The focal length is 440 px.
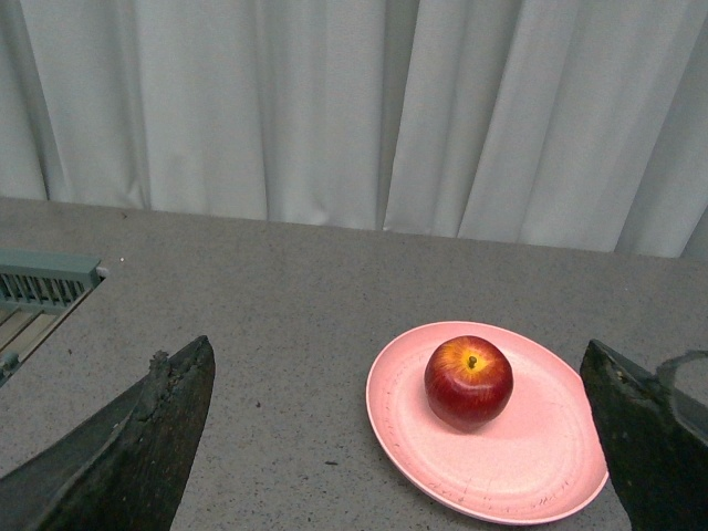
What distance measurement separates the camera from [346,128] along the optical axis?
669mm

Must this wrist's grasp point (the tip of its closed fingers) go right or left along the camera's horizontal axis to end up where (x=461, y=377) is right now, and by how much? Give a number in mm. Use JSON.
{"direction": "right", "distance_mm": 85}

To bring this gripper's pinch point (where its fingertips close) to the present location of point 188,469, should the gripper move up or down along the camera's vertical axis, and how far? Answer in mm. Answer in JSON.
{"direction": "down", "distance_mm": 21}

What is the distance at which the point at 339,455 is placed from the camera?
15.51 inches

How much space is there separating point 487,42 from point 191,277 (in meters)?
0.52

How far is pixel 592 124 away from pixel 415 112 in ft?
0.85

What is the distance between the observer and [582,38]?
58.5 centimetres

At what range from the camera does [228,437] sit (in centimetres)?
40.3

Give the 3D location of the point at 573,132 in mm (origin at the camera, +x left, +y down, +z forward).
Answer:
(-327, -208, 651)

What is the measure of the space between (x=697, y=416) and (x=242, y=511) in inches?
13.80

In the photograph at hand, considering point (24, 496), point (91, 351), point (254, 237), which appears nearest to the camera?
point (24, 496)

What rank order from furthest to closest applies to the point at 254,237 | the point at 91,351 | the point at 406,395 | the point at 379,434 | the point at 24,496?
1. the point at 254,237
2. the point at 91,351
3. the point at 406,395
4. the point at 379,434
5. the point at 24,496

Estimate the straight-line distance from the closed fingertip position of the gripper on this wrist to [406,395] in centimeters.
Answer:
36.4

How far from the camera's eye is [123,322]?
0.53 meters

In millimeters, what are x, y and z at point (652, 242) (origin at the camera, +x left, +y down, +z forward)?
(-511, -50, 748)

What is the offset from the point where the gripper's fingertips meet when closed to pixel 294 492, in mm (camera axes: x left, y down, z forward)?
(59, 164, 261)

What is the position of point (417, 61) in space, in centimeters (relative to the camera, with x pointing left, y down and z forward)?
(-8.6, -28.4, 59.2)

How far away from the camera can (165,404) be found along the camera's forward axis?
0.08 m

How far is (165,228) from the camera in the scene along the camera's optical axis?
0.73m

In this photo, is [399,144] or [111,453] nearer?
[111,453]

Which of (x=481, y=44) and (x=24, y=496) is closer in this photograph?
(x=24, y=496)

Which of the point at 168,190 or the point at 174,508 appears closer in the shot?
the point at 174,508

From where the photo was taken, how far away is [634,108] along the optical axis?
0.62 meters

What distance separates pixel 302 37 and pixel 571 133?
0.41 m

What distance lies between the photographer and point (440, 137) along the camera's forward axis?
65.9 centimetres

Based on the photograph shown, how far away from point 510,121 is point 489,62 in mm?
86

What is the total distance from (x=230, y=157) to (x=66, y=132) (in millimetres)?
268
